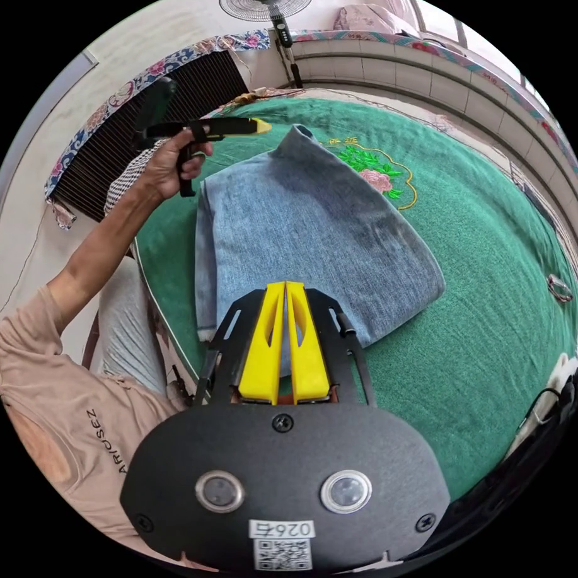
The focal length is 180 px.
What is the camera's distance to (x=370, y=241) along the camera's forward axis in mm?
214

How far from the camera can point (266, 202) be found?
287 mm

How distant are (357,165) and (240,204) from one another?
0.258m

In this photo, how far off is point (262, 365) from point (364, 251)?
201mm

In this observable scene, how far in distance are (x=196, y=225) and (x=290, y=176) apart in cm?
21.2

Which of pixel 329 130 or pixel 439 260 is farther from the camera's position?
pixel 329 130

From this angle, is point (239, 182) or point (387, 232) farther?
point (239, 182)

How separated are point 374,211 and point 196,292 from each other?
305mm

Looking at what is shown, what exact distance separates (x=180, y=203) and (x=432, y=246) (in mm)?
586

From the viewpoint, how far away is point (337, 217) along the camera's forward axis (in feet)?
0.796

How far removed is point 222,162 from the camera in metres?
0.420

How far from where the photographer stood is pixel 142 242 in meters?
0.414

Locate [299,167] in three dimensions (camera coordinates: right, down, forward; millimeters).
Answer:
(20, -226, 287)

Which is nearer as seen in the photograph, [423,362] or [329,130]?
[423,362]

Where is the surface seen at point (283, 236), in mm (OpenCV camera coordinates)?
(-9, -80, 260)

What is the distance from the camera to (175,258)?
13.72 inches

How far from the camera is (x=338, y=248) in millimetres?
232

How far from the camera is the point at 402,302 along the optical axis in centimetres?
18.4

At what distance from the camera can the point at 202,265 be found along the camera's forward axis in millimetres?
293

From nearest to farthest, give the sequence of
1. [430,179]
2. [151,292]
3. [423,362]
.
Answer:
[423,362], [430,179], [151,292]

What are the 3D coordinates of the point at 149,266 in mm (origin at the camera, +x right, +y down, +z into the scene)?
(-357, -58, 370)

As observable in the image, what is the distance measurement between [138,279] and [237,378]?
496mm

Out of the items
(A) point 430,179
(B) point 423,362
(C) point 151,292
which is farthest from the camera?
(C) point 151,292
